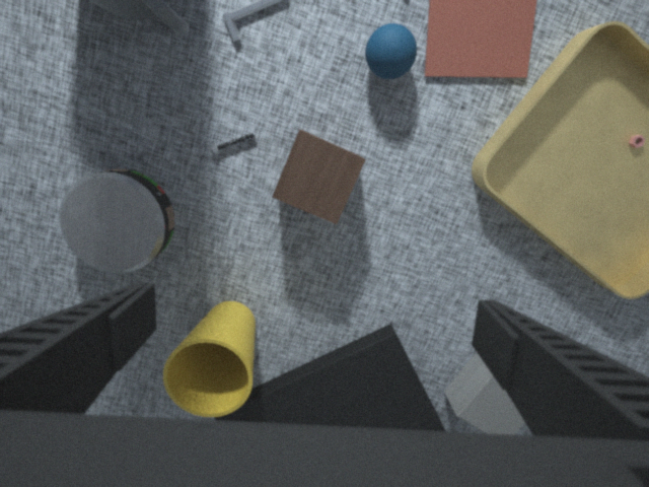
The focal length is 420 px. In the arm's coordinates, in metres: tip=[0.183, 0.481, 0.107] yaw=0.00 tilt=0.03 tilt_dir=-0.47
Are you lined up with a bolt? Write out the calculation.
Bolt: at (231, 142)
Where the gripper would land: (314, 207)
Offset right in the image ≈ -0.072 m
Offset up in the image ≈ 0.043 m
Image right, in the arm's axes = (cos(yaw), sin(yaw)) = (cos(0.00), sin(0.00)) = (1.000, 0.000)
Image up, in the arm's axes = (-sin(yaw), cos(yaw)) = (0.000, 1.000)
Move = offset right × image right + offset up × image up = -0.072 × (1.000, 0.000) + 0.043 × (0.000, 1.000) = (-0.072, 0.043) m
Target = tip + move = (0.183, 0.481) + (-0.072, 0.043) = (0.111, 0.524) m
Distance to move = √((-0.072)² + 0.043²) = 0.084 m
Lined up (within 0.02 m)? 0.084 ≥ 0.02, so no
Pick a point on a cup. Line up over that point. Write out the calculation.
Cup: at (212, 365)
Where the gripper would land: (314, 207)
Offset right in the image ≈ -0.084 m
Offset up in the image ≈ -0.149 m
Image right, in the arm's axes = (cos(yaw), sin(yaw)) = (cos(0.00), sin(0.00)) = (1.000, 0.000)
Image up, in the arm's axes = (-sin(yaw), cos(yaw)) = (0.000, 1.000)
Move = offset right × image right + offset up × image up = -0.084 × (1.000, 0.000) + (-0.149) × (0.000, 1.000) = (-0.084, -0.149) m
Target = tip + move = (0.183, 0.481) + (-0.084, -0.149) = (0.099, 0.332) m
Distance to move = √((-0.084)² + (-0.149)²) = 0.171 m
Lined up before moving (within 0.02 m)? 0.171 ≥ 0.02, so no
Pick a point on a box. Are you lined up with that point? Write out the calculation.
Box: at (347, 390)
Where the gripper would land: (314, 207)
Offset right in the image ≈ 0.039 m
Offset up in the image ≈ -0.181 m
Image right, in the arm's axes = (cos(yaw), sin(yaw)) = (cos(0.00), sin(0.00)) = (1.000, 0.000)
Image up, in the arm's axes = (-sin(yaw), cos(yaw)) = (0.000, 1.000)
Move = offset right × image right + offset up × image up = 0.039 × (1.000, 0.000) + (-0.181) × (0.000, 1.000) = (0.039, -0.181) m
Target = tip + move = (0.183, 0.481) + (0.039, -0.181) = (0.222, 0.300) m
Distance to move = √(0.039² + (-0.181)²) = 0.185 m
Lined up (within 0.02 m)? 0.185 ≥ 0.02, so no
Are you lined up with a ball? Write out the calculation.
Ball: at (390, 51)
Where the gripper would land: (314, 207)
Offset right in the image ≈ 0.051 m
Offset up in the image ≈ 0.116 m
Image right, in the arm's axes = (cos(yaw), sin(yaw)) = (cos(0.00), sin(0.00)) = (1.000, 0.000)
Image up, in the arm's axes = (-sin(yaw), cos(yaw)) = (0.000, 1.000)
Move = offset right × image right + offset up × image up = 0.051 × (1.000, 0.000) + 0.116 × (0.000, 1.000) = (0.051, 0.116) m
Target = tip + move = (0.183, 0.481) + (0.051, 0.116) = (0.234, 0.597) m
Distance to move = √(0.051² + 0.116²) = 0.127 m
Lined up (within 0.02 m)? 0.127 ≥ 0.02, so no
